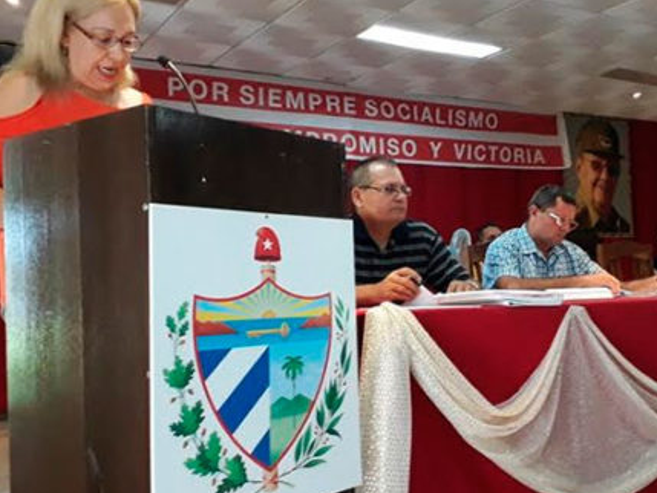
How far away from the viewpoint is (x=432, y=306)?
160 cm

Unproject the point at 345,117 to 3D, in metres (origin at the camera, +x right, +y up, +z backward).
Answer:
(0.13, 0.96, -5.97)

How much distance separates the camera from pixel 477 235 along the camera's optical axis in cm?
654

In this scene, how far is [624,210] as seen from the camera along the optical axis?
23.8 feet

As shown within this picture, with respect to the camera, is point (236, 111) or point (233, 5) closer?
point (233, 5)

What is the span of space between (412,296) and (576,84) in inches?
196

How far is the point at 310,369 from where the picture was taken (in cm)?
96

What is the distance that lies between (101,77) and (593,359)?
1.15 metres

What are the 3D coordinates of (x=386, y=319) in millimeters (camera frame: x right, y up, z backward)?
(107, -134, -1459)

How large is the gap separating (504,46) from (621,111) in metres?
2.40

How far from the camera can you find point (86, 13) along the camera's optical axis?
44.5 inches

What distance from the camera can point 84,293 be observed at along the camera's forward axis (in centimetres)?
88

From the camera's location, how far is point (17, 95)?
3.79 feet

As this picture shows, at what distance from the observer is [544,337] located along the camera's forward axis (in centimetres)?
166

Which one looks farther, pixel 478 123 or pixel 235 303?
pixel 478 123

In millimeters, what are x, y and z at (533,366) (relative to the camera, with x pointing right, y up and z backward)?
(432, -253, -1641)

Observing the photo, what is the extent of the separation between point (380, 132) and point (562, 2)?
2023 millimetres

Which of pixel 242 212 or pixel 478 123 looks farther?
pixel 478 123

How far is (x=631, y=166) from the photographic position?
7.37 metres

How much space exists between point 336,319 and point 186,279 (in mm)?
247

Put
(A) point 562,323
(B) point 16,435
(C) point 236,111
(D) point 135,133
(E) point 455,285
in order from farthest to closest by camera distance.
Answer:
(C) point 236,111 → (E) point 455,285 → (A) point 562,323 → (B) point 16,435 → (D) point 135,133

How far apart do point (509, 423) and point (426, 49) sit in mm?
3981

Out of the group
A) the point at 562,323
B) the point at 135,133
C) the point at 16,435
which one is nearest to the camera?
the point at 135,133
